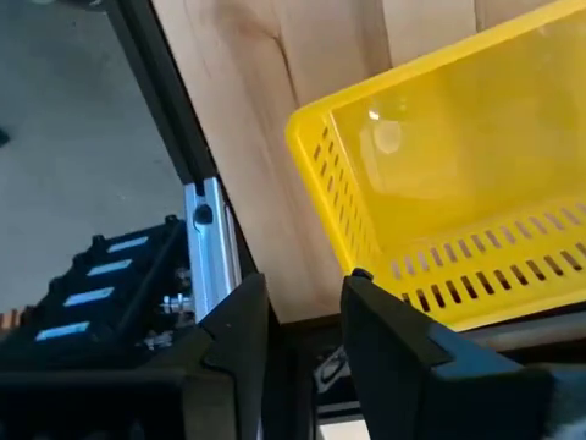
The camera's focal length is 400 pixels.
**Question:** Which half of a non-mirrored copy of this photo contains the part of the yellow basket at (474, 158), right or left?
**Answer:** Right.

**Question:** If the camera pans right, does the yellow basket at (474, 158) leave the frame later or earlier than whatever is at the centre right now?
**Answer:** Later.

